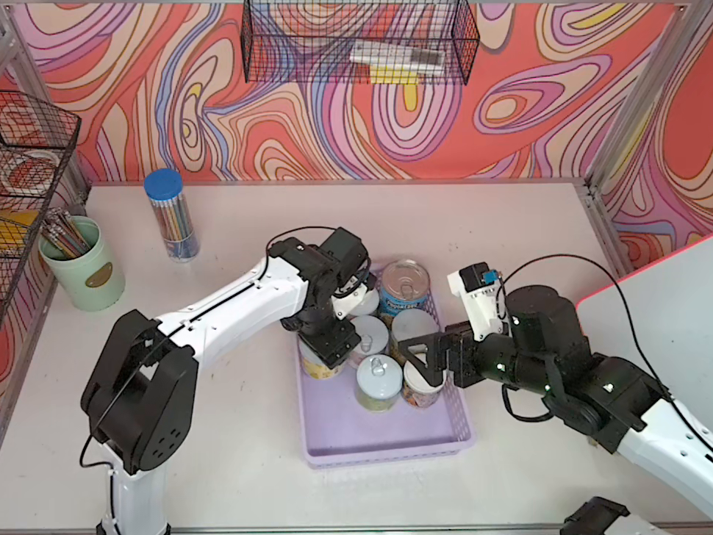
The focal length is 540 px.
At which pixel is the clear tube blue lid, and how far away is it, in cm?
(164, 189), 94.4 cm
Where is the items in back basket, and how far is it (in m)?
(389, 63), 0.922 m
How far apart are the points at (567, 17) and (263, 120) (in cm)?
60.6
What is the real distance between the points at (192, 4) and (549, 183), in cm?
87.4
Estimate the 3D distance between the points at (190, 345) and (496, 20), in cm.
81.9
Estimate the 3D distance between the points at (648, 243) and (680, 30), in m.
0.402
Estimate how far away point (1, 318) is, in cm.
67.7
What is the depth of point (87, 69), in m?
1.041
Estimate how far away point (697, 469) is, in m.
0.472
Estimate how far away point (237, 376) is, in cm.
92.5
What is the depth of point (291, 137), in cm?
118.4
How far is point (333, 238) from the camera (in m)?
0.729
